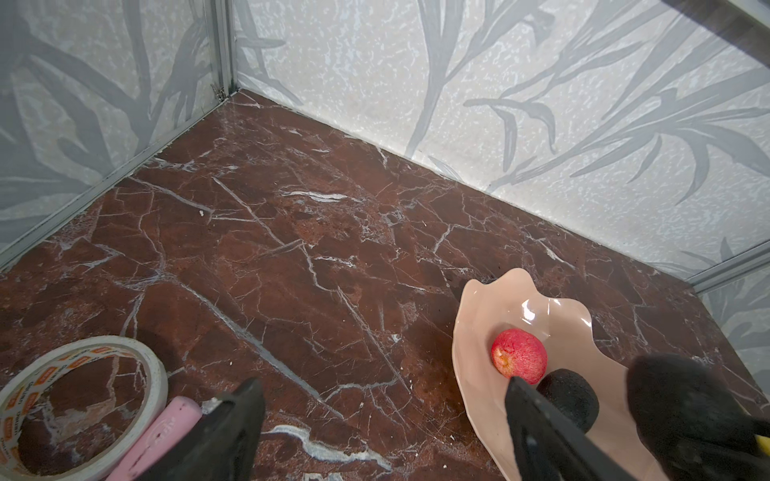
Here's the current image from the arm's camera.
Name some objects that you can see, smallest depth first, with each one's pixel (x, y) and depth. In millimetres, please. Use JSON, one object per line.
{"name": "pink marker", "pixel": [181, 414], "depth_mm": 206}
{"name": "black round fruit", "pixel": [569, 392], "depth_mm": 293}
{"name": "red fruit", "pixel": [515, 352], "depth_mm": 311}
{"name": "pink scalloped bowl", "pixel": [564, 326], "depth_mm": 372}

